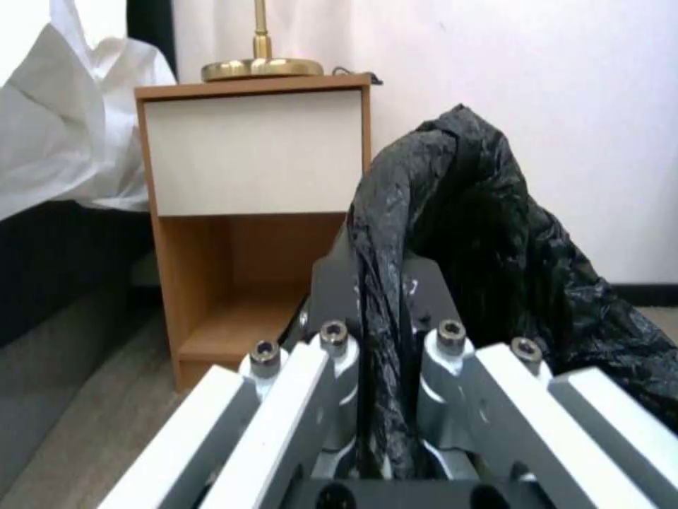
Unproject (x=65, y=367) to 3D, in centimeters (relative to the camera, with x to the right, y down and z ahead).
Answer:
(-51.1, 16.2, 64.4)

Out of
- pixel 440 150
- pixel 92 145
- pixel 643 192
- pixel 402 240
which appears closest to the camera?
pixel 402 240

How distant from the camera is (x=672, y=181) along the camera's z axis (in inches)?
31.44

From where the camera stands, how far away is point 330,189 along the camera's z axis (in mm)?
567

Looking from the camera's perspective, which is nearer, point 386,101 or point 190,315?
point 190,315

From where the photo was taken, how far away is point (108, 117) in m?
0.611

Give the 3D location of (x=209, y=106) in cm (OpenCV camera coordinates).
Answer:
(-20.5, -17.8, 55.4)

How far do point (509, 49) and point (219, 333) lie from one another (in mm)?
797

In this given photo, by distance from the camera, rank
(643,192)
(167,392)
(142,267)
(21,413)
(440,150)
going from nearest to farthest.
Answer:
1. (440,150)
2. (21,413)
3. (167,392)
4. (643,192)
5. (142,267)

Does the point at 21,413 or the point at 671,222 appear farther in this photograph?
the point at 671,222

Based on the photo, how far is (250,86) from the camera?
538 mm

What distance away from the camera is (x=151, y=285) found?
97.7 centimetres

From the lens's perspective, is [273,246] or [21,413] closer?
[21,413]

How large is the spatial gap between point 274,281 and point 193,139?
0.422 meters

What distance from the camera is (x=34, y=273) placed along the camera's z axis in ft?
1.575

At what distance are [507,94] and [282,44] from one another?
21.17 inches

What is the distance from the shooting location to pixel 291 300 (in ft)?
2.754

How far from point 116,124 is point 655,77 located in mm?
1123

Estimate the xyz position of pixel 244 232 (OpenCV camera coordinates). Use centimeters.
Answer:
(-24.4, -4.2, 91.0)

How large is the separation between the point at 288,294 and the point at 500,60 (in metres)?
0.647

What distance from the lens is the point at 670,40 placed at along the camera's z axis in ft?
2.406

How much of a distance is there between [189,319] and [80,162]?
0.323 meters

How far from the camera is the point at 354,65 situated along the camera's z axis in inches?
32.26
